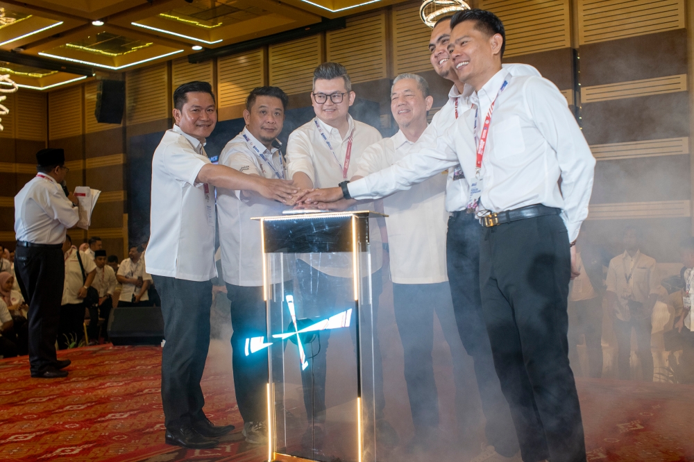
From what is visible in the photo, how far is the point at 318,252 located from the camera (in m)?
1.79

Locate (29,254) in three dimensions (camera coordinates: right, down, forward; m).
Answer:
(-2.13, 0.16, 3.84)

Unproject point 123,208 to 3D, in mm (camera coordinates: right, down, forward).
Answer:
(-3438, -347, 8820)

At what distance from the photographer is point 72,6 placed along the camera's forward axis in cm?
626

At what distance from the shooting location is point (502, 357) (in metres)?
1.80

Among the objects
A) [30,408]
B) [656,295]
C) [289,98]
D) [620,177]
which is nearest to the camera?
[30,408]

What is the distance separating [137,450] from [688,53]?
508cm

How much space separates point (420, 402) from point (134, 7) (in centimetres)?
582

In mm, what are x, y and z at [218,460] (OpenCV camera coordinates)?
(-475, 848, 2111)

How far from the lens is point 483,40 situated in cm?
181

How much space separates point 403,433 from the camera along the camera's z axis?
230cm

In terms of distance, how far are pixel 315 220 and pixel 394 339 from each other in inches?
45.8

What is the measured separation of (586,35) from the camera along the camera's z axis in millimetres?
5250

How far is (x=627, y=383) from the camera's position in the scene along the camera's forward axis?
316cm

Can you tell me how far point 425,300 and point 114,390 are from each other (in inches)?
85.7

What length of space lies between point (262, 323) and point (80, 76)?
8013 millimetres

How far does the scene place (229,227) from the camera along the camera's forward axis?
2.45m

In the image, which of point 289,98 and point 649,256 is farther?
point 289,98

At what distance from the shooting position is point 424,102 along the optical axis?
235cm

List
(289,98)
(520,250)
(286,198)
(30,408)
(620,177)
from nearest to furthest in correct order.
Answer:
1. (520,250)
2. (286,198)
3. (30,408)
4. (620,177)
5. (289,98)

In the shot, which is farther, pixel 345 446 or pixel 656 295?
pixel 656 295

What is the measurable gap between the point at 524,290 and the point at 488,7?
4658mm

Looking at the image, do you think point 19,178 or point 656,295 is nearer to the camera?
point 656,295
